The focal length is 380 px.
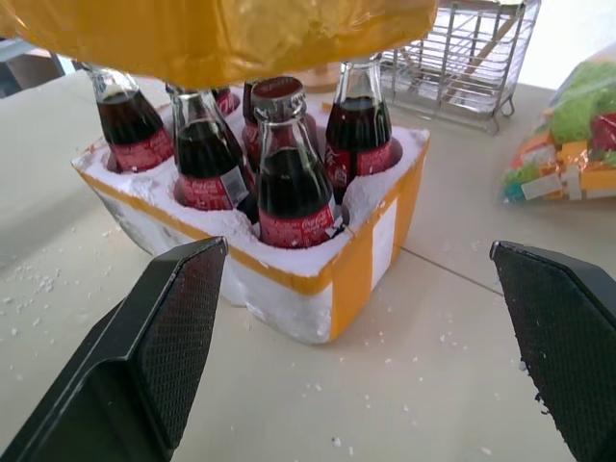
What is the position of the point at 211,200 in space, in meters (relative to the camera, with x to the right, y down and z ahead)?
(-0.064, -0.021, 0.264)

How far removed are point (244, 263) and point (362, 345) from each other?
115 mm

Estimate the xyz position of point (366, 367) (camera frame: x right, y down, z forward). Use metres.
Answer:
(0.045, 0.098, 0.272)

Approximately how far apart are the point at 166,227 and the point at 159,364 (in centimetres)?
22.3

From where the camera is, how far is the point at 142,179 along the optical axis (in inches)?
10.87

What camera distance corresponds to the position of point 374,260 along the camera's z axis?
0.913ft

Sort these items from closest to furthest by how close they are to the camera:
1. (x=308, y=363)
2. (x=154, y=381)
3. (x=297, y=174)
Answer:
(x=154, y=381) → (x=297, y=174) → (x=308, y=363)

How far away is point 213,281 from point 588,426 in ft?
0.26

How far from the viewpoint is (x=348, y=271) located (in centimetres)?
24.2

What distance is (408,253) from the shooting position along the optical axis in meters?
0.34

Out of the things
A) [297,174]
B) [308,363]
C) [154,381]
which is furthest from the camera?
[308,363]

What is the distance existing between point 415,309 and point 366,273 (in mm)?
61

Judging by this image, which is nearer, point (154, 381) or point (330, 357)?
point (154, 381)

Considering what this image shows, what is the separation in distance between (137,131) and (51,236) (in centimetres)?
21.4

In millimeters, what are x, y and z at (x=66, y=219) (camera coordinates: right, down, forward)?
(-272, -13, 433)

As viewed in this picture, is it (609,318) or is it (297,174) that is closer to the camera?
(609,318)

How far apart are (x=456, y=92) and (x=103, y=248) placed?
0.47m

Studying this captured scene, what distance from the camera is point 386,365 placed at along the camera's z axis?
27.2 cm

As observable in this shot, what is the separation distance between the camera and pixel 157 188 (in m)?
0.27

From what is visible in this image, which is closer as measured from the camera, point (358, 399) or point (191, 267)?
point (191, 267)

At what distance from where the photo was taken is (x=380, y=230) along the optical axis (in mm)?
261

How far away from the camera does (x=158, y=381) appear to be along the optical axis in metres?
0.06

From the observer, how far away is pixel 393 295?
0.31m
